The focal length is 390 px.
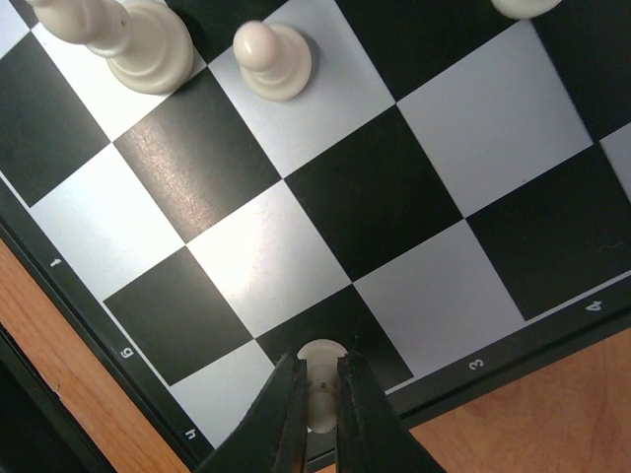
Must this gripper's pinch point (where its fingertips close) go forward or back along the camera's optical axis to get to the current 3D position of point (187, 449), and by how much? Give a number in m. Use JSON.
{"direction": "forward", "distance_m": 0.023}

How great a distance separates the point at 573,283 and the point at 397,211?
0.046 meters

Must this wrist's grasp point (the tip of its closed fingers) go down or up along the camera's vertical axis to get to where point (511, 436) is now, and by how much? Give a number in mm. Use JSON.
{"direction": "down", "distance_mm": 31}

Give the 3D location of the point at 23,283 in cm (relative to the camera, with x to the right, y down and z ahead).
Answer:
(-9.9, 1.6, 13.0)

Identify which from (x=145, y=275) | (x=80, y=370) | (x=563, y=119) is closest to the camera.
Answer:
(x=563, y=119)

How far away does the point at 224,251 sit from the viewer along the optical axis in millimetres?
101

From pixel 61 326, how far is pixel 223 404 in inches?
2.61

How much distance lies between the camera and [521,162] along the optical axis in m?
0.087

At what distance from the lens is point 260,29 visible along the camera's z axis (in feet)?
0.217

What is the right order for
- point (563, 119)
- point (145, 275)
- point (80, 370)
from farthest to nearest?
1. point (80, 370)
2. point (145, 275)
3. point (563, 119)

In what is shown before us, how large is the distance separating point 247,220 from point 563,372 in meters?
0.104

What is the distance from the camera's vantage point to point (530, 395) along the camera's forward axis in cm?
11.9

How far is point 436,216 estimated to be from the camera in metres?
0.093

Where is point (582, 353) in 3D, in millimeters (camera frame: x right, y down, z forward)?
(79, 35, 114)

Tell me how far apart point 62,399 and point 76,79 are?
11.4 centimetres

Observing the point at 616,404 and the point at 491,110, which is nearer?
the point at 491,110

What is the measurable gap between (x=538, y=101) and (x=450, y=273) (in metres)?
0.043

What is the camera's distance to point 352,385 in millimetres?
71

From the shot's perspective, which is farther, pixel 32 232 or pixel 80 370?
pixel 80 370

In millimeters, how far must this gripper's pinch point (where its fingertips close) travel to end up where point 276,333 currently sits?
17

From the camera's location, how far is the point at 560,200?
89 mm

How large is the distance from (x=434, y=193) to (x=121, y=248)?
0.271 feet

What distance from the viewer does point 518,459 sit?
125 millimetres

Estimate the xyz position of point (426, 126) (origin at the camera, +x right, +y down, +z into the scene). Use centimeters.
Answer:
(2.5, -2.5, 8.8)

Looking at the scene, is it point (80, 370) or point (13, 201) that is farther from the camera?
point (80, 370)

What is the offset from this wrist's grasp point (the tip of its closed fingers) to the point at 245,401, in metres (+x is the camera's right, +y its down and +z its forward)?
(-0.022, 0.014, 0.016)

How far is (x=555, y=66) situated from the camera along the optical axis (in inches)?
3.23
